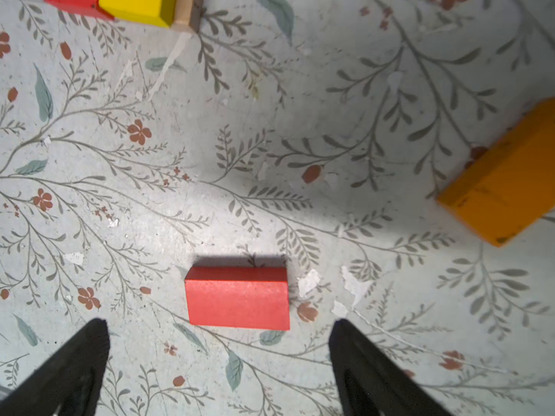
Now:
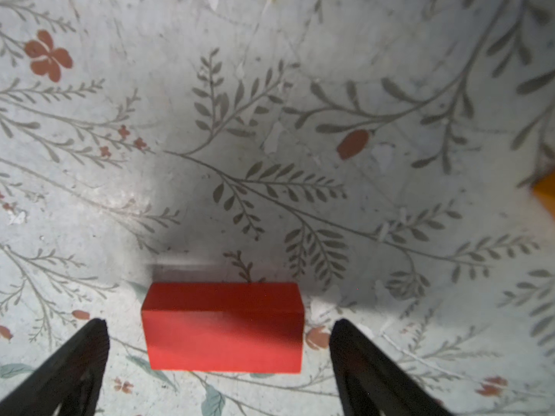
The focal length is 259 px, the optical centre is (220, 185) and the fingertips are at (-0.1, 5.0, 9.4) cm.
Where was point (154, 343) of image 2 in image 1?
[192, 304]
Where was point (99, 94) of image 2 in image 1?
[164, 150]
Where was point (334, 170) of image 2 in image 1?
[302, 190]
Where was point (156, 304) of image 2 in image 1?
[194, 277]
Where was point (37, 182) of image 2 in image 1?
[126, 200]
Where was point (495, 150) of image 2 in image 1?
[404, 174]
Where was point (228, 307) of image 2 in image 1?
[240, 280]
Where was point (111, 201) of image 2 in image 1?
[168, 212]
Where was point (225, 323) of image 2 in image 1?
[238, 291]
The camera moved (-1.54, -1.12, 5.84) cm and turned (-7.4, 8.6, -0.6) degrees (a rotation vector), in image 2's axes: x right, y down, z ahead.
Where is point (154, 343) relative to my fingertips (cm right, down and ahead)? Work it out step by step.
In image 1: (192, 304)
Lens distortion: small
Corrected for the turn = (192, 304) rotated by (7.4, -8.6, 0.6) degrees = (153, 268)
Shift in y = 268 − 343 = -75 px
Pixels from centre = 268 − 185 = 83 px
Depth = (focal length × move down − pixels from centre × move ahead) / shift = (259 × (-1.12) − 83 × 5.84) / (-75) = (-290.08 − 484.72) / (-75) = -774.8 / (-75) = 10.3 cm
Right of the camera ≈ -2.6 cm
Down from the camera ≈ 5.9 cm
Offset = (right, down, depth) − fingertips = (-2.6, 5.9, 10.3) − (-0.1, 5.0, 9.4) = (-2.5, 0.9, 0.9) cm
If I closed now, would that point be between the fingertips? maybe
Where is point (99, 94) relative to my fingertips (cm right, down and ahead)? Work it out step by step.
In image 1: (164, 150)
Lens distortion: small
Corrected for the turn = (164, 150) rotated by (7.4, -8.6, 0.6) degrees = (120, 112)
Shift in x = 120 − 99 = 21 px
Pixels from centre = 120 − 220 = -100 px
Depth = (focal length × move right − pixels from centre × move ahead) / shift = (259 × (-1.54) − (-100) × 5.84) / 21 = (-398.86 − (-584)) / 21 = 185.14 / 21 = 8.8 cm
Right of the camera ≈ -4.1 cm
Down from the camera ≈ -2.9 cm
Offset = (right, down, depth) − fingertips = (-4.1, -2.9, 8.8) − (-0.1, 5.0, 9.4) = (-4.0, -7.9, -0.6) cm
If I closed now, would that point be between the fingertips? no
